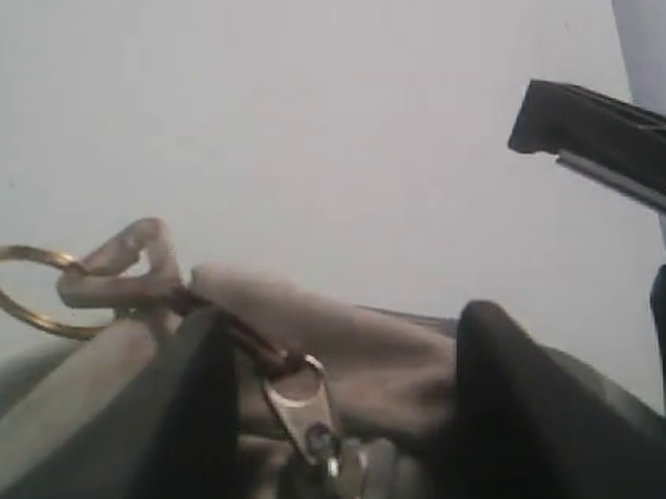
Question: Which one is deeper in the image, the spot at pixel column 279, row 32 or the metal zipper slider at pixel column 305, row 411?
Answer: Between the metal zipper slider at pixel column 305, row 411 and the spot at pixel column 279, row 32, the one lying at greater depth is the spot at pixel column 279, row 32.

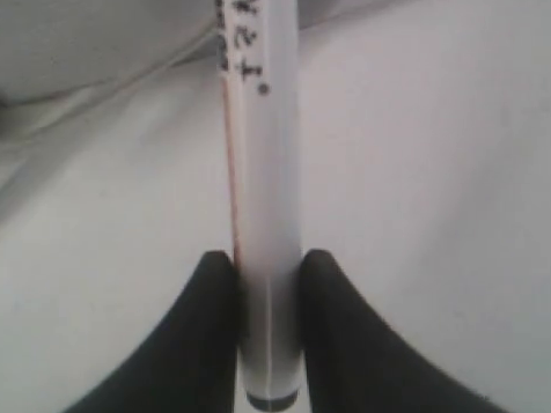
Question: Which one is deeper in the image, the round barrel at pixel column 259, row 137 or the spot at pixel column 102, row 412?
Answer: Between the spot at pixel column 102, row 412 and the round barrel at pixel column 259, row 137, the one lying at greater depth is the round barrel at pixel column 259, row 137.

